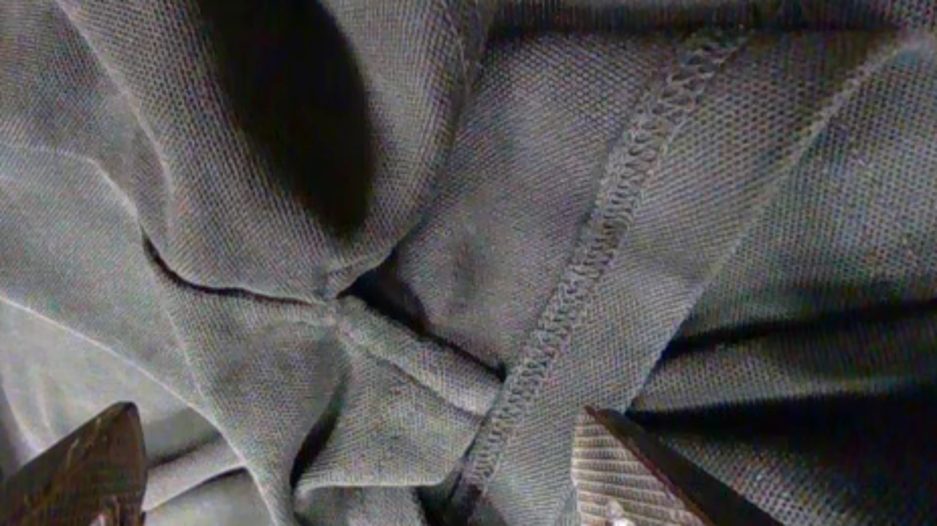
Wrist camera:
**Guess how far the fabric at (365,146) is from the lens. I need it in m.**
roughly 0.112 meters

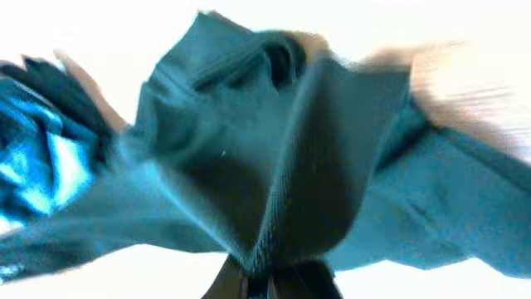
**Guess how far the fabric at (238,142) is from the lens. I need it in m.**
roughly 0.267 meters

